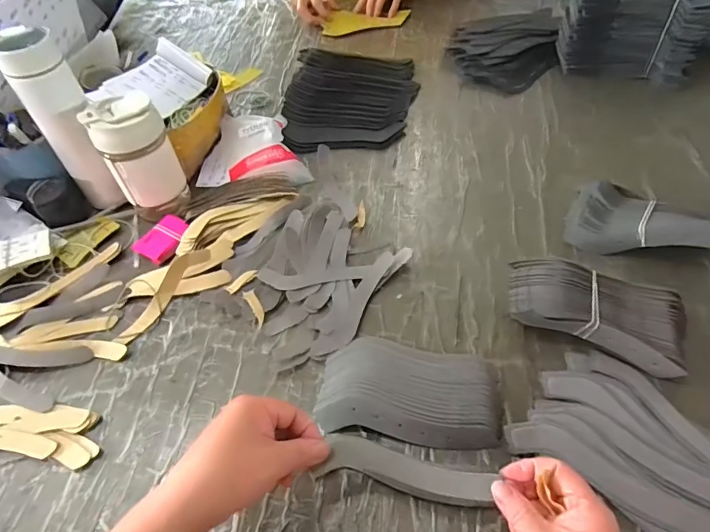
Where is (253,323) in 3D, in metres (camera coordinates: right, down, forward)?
(-0.115, 0.065, 0.507)

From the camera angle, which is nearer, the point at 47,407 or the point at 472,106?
the point at 47,407

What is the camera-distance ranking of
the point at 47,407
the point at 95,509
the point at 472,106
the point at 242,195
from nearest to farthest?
the point at 95,509, the point at 47,407, the point at 242,195, the point at 472,106

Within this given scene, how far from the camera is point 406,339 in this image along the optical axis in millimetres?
489

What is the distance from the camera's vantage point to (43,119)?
521 mm

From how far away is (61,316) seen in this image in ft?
1.70

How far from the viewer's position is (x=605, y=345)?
0.46 metres

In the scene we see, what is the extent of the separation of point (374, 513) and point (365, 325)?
18.8 cm

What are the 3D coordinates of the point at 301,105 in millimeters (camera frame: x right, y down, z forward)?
(-87, -261, 723)

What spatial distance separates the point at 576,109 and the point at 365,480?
67.4 centimetres

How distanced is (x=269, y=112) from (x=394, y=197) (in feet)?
1.00

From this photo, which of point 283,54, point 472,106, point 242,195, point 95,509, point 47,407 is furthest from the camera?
point 283,54

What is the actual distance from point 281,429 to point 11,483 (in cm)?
26.8

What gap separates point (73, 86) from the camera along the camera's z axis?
1.717 feet

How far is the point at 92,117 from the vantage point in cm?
50.2

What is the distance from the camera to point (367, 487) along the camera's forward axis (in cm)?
39.4

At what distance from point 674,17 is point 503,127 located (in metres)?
0.32

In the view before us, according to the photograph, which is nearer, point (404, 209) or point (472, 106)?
point (404, 209)

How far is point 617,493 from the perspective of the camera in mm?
377

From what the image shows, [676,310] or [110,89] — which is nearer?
[676,310]

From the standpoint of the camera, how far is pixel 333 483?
1.308 feet

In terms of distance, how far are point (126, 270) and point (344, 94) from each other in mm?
437

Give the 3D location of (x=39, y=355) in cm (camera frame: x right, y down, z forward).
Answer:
(-34.4, 9.8, 48.5)
